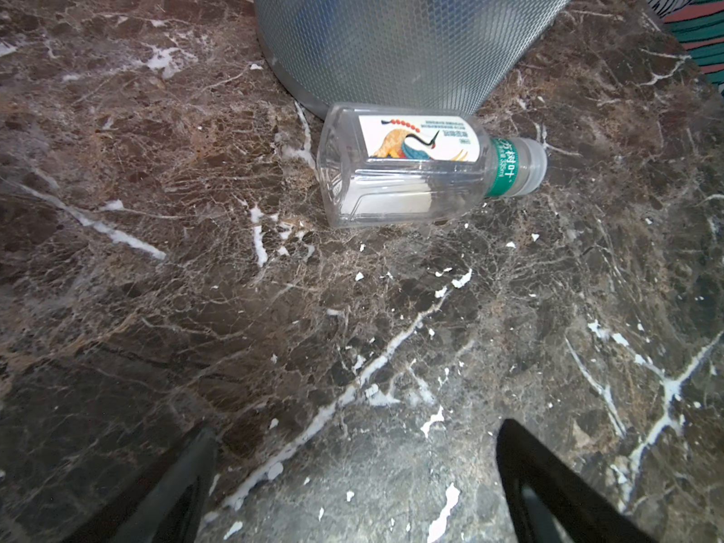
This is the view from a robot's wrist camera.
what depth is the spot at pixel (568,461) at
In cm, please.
20.7

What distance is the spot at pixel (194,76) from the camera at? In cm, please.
21.5

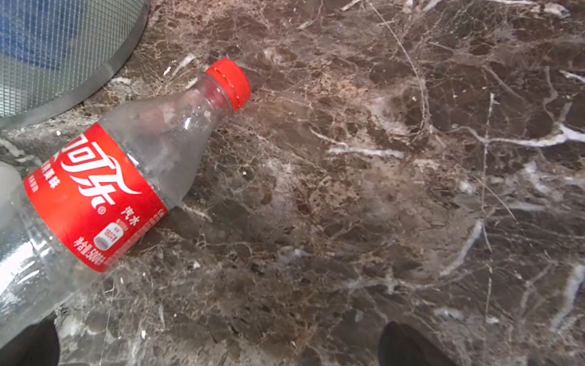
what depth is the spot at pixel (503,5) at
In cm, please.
29.5

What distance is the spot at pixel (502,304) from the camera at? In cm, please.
22.0

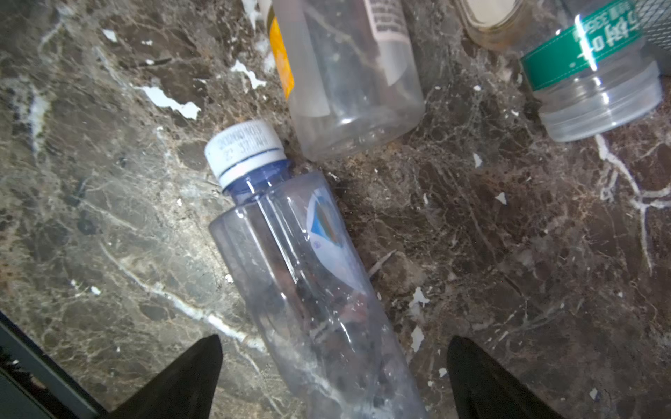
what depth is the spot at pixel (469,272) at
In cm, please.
15.1

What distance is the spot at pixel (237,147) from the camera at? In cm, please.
9.2

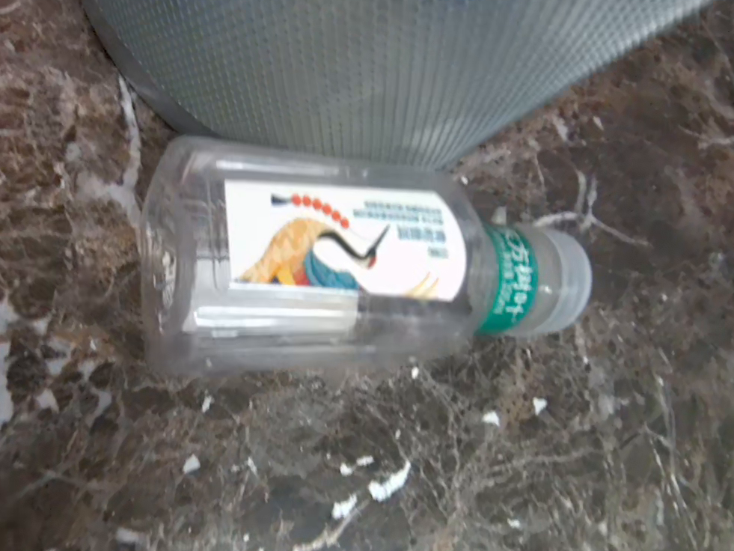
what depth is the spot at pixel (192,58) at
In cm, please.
16.2

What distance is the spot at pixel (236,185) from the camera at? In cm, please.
13.0

